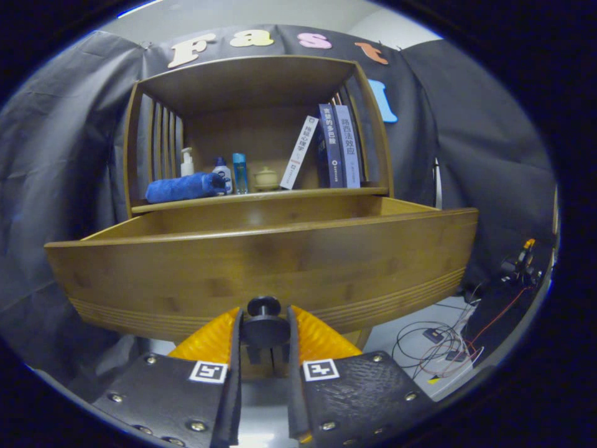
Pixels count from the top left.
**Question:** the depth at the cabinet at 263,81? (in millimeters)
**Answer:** 424

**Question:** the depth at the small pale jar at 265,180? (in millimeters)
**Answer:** 583

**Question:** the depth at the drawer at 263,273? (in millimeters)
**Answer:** 149

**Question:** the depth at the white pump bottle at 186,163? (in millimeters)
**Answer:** 535

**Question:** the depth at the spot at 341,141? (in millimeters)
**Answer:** 458

